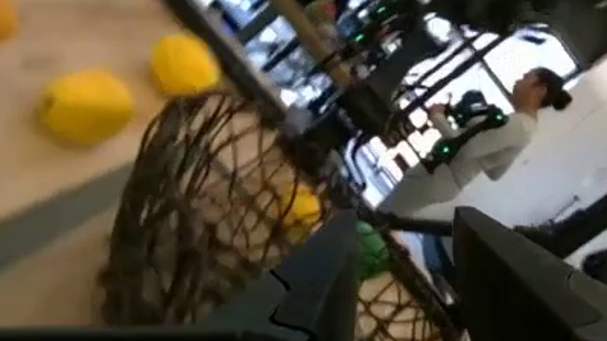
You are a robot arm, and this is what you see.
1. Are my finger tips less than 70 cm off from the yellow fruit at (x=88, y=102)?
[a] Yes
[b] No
[a]
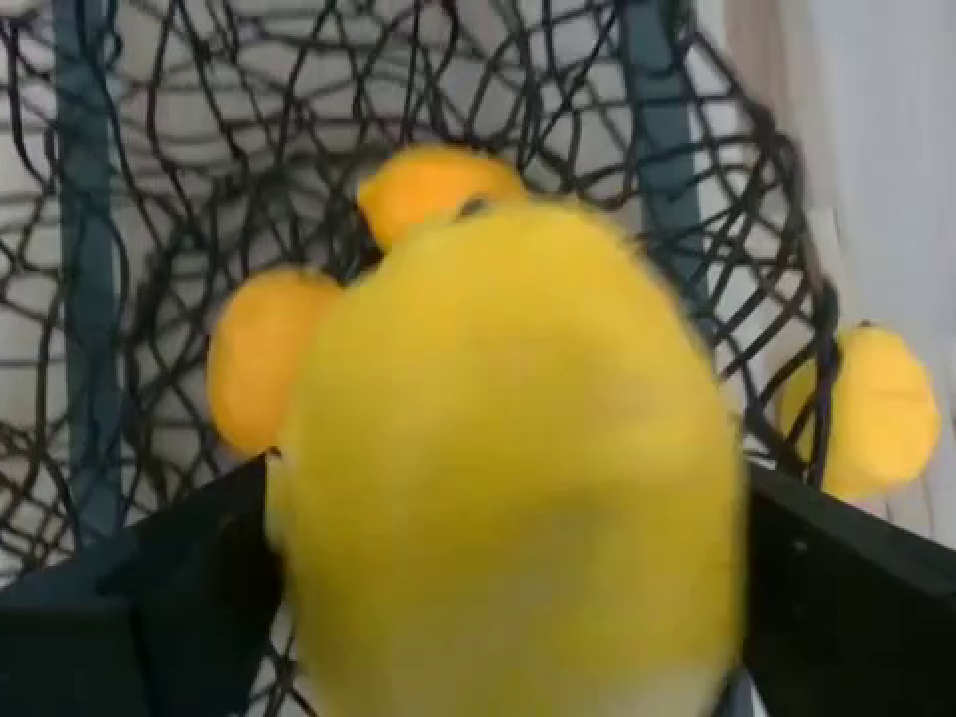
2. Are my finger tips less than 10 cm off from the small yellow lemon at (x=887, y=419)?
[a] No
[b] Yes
[a]
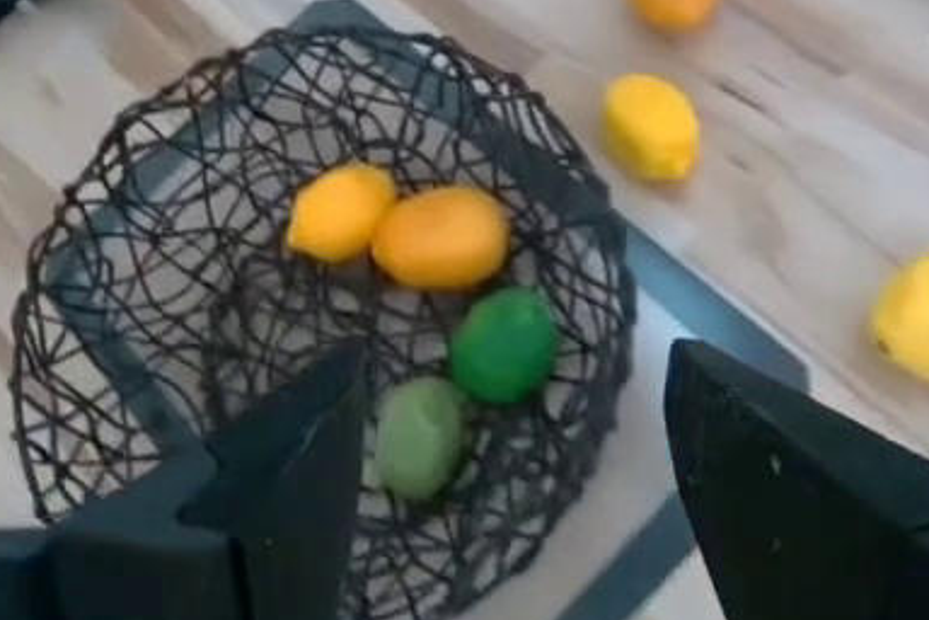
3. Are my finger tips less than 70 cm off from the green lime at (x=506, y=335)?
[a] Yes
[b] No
[a]
